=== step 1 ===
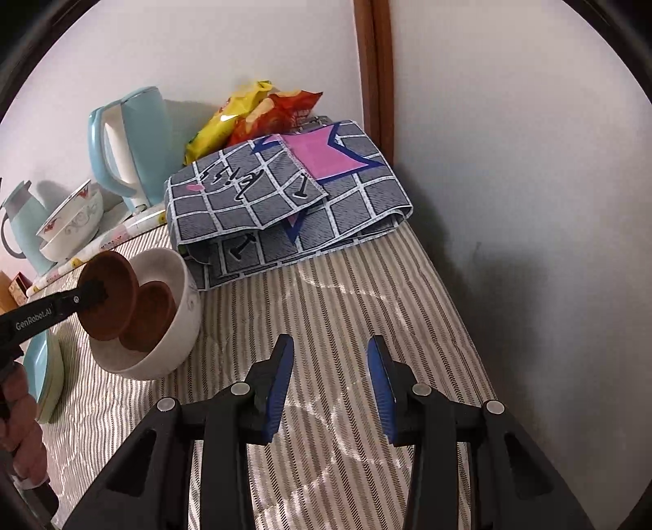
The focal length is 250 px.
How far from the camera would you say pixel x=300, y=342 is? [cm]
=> 19.3 centimetres
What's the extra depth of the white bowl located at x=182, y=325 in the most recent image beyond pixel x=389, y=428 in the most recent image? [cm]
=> 9.1 centimetres
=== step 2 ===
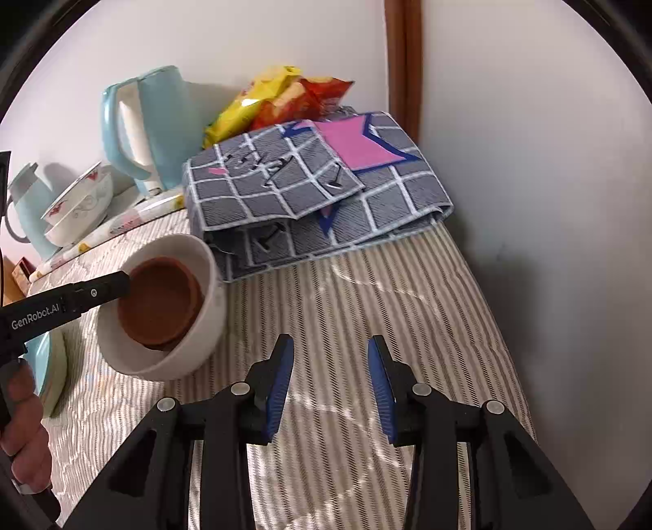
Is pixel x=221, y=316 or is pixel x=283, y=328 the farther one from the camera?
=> pixel x=283, y=328
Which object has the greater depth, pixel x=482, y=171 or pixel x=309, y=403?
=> pixel x=482, y=171
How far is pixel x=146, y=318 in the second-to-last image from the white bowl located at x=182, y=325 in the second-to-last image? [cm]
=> 4.3 centimetres
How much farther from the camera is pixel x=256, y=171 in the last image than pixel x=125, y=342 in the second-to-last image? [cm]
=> 8.7 centimetres
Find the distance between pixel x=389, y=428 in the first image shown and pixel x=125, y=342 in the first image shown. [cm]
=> 21.8 centimetres
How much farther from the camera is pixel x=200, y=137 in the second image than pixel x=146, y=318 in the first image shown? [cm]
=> 14.3 centimetres
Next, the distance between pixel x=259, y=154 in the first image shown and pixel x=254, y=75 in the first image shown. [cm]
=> 25.0 centimetres
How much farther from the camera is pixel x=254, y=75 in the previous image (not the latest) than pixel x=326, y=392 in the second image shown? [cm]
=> 17.8 centimetres
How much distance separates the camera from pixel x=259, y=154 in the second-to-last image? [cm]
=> 26.2 centimetres
